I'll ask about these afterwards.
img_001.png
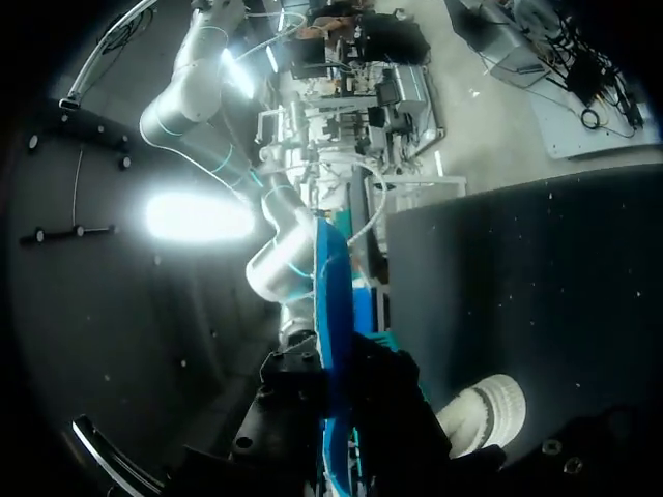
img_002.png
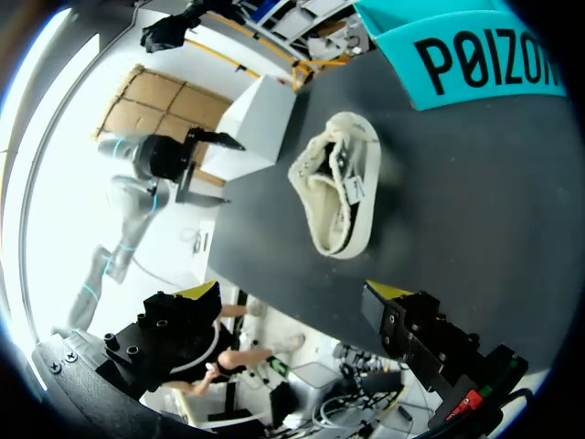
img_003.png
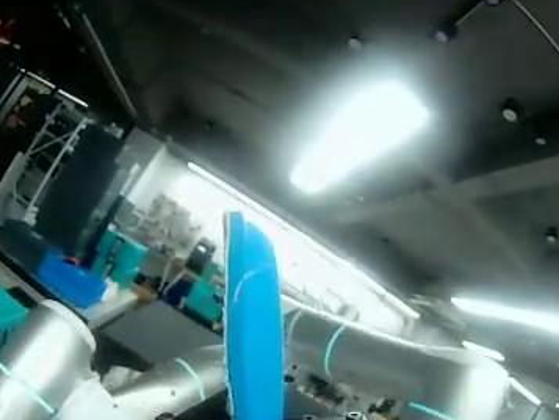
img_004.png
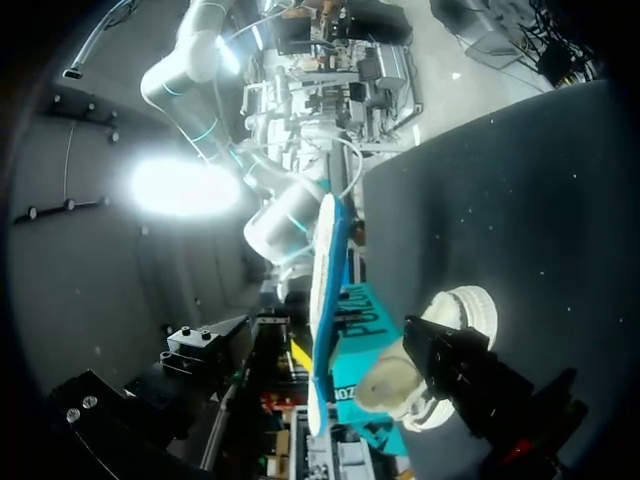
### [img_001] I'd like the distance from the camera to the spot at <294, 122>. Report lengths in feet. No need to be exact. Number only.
5

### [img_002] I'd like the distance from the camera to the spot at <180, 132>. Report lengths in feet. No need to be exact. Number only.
4

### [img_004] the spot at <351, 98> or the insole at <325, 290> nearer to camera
insole at <325, 290>

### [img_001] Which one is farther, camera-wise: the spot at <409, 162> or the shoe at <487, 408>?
spot at <409, 162>

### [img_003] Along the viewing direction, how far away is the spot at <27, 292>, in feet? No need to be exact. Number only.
4

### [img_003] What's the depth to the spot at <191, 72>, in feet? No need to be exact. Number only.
13

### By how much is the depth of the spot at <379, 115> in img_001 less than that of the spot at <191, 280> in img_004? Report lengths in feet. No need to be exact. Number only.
4

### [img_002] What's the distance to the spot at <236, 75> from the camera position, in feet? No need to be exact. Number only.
5

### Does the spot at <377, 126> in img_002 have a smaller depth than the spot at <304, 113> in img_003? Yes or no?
yes

